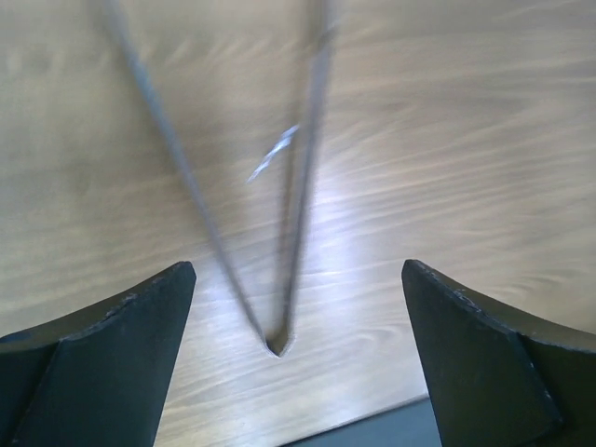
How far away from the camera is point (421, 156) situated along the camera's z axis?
0.978 feet

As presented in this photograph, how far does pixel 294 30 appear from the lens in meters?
0.26

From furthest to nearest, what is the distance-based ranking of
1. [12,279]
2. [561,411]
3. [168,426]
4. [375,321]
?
[375,321] → [168,426] → [12,279] → [561,411]

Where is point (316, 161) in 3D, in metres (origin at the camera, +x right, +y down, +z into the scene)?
(0.012, -0.046, 0.273)

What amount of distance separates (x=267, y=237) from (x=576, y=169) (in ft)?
1.03

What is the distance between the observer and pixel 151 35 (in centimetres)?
23.3

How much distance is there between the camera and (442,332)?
0.357 feet

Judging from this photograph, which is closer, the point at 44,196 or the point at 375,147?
the point at 44,196

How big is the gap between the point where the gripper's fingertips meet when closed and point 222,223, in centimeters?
12.2

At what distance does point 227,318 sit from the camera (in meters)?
0.27

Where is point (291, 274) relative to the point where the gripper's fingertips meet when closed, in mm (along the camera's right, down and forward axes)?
(-5, 22, 127)

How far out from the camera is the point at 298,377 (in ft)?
0.94

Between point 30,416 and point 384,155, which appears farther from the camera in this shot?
point 384,155

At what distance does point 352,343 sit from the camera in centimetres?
29.8

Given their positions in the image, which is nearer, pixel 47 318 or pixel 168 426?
pixel 47 318

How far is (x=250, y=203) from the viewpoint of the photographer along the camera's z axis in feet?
0.86

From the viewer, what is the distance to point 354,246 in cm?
28.9

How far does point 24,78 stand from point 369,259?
0.26m

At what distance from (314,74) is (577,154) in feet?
0.91

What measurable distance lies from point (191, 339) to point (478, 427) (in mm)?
214

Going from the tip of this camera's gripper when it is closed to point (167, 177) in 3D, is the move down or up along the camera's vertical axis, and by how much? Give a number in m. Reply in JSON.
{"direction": "up", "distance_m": 0.048}

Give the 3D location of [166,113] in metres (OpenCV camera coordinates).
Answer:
(-0.089, -0.072, 0.240)

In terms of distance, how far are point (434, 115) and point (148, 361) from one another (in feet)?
0.91

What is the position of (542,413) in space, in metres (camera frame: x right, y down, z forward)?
(0.044, 0.035, 0.065)

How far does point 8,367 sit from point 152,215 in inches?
7.78

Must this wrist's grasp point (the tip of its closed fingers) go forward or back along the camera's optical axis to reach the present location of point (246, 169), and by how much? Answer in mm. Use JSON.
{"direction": "forward", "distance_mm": 109}

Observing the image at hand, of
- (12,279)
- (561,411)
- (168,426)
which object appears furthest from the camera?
(168,426)
